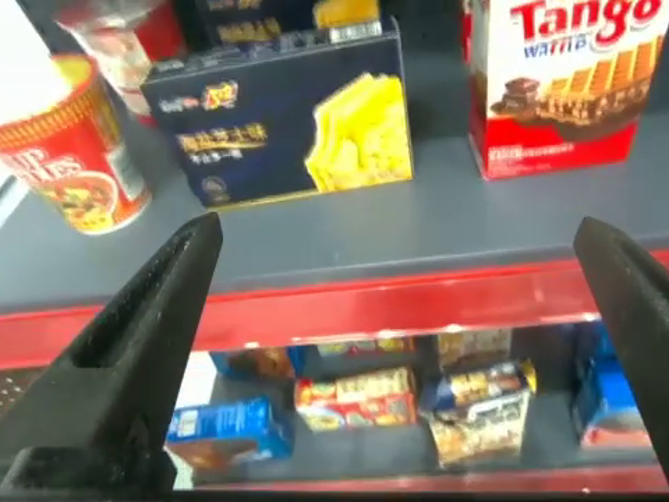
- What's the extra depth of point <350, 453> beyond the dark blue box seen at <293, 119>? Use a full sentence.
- Point <350, 453> is farther from the camera than the dark blue box seen at <293, 119> by 309mm.
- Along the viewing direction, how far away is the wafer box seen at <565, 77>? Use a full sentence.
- The wafer box seen at <565, 77> is at a depth of 261mm.
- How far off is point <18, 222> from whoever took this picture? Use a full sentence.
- Point <18, 222> sits 397mm from the camera.
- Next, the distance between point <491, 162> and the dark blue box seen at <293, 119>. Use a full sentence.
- The segment joining point <491, 162> and the dark blue box seen at <293, 119> has a length of 137mm.
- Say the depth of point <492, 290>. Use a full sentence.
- Seen from the camera, point <492, 290> lies at a depth of 274mm.
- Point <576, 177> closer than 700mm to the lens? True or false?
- true
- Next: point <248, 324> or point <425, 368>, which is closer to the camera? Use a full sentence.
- Of point <248, 324> and point <425, 368>, the lower depth value goes to point <248, 324>.
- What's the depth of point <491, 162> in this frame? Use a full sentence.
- Point <491, 162> has a depth from the camera of 309mm.
